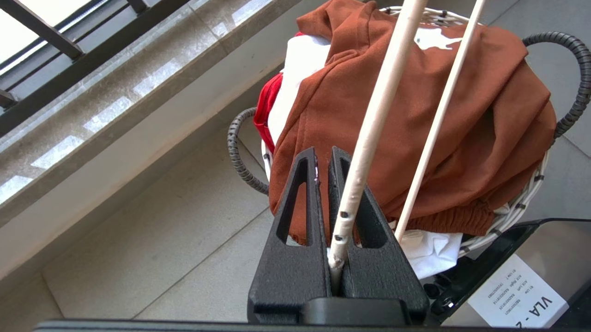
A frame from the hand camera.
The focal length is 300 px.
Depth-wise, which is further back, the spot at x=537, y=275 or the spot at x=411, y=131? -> the spot at x=537, y=275
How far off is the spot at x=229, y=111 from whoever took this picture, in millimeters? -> 751 millimeters
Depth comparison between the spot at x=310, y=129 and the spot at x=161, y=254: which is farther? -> the spot at x=161, y=254
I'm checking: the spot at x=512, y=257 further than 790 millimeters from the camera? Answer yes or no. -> no
